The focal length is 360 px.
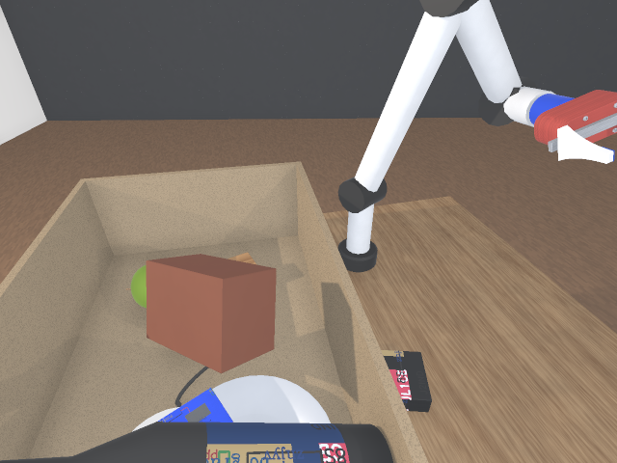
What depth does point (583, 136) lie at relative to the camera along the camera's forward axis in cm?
38.9

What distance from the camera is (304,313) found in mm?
604

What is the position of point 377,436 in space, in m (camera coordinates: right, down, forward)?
(0.059, 0.176, 0.313)

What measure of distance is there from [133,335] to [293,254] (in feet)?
1.05

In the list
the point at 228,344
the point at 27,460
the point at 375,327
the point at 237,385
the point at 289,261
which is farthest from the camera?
the point at 289,261

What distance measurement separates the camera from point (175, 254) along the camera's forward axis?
741 millimetres

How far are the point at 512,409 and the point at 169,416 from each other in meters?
0.42

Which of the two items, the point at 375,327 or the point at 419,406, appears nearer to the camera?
the point at 419,406

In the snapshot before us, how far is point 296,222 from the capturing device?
0.78 m

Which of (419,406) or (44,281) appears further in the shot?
(44,281)

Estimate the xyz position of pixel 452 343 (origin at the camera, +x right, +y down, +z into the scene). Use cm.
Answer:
(22.0, 17.1, 55.5)

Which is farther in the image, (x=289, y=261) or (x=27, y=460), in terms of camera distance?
(x=289, y=261)

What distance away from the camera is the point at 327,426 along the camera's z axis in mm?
311

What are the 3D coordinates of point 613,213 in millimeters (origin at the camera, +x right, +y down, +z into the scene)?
(1784, -104, 2127)

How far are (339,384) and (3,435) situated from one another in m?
0.38

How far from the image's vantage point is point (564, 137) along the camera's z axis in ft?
1.23

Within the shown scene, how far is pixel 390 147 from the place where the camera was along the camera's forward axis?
54.2 cm

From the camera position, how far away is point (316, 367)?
51.9 centimetres

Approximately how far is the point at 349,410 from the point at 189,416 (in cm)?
20.9

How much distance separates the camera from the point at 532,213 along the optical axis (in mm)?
2132

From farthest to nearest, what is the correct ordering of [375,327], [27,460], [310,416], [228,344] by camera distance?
[375,327]
[310,416]
[228,344]
[27,460]

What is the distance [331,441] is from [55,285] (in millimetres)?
446

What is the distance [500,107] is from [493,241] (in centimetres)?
35.3
